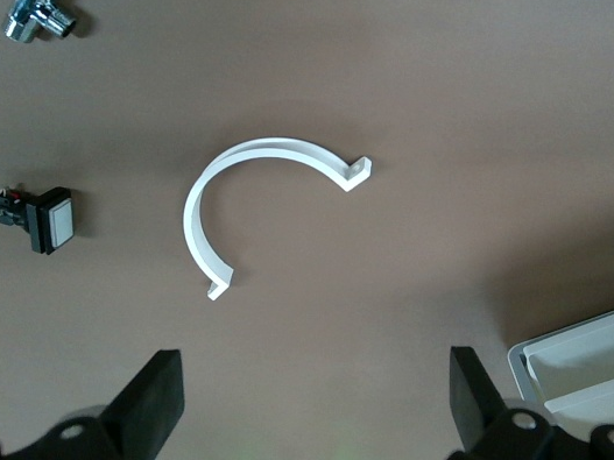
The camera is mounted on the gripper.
L/R of the metal valve w.r.t. gripper:
left
fingertip line-up move for the white C-shaped clip (inches):
left 4.8 / up 0.8
distance, fingertips to the white square switch (inches):
12.5
forward reach from fingertips to the metal valve (inches):
6.0
fingertips to the white C-shaped clip along approach axis (inches):
8.8
